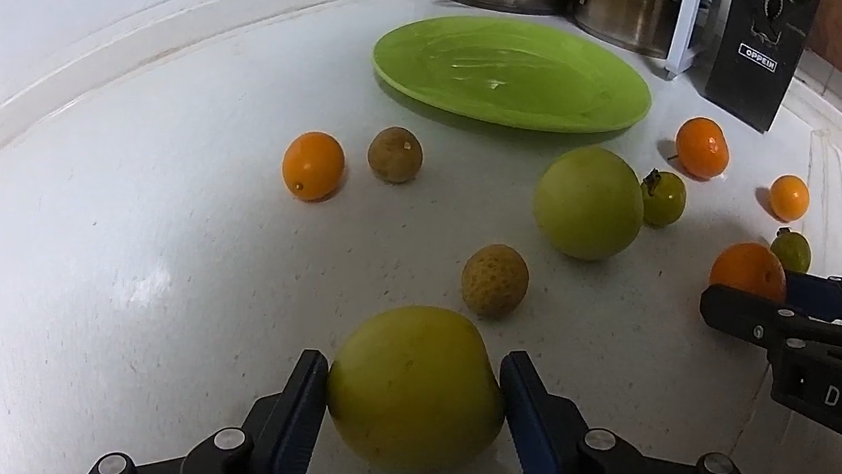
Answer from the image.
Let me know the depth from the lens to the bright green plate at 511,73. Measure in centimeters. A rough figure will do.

I'd say 31 cm.

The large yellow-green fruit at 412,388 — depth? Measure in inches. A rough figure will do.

4 in, roughly.

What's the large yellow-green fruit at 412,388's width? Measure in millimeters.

Around 43 mm across.

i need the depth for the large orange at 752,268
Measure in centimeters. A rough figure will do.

The large orange at 752,268 sits about 14 cm away.

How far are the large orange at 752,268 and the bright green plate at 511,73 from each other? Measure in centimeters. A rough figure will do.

roughly 24 cm

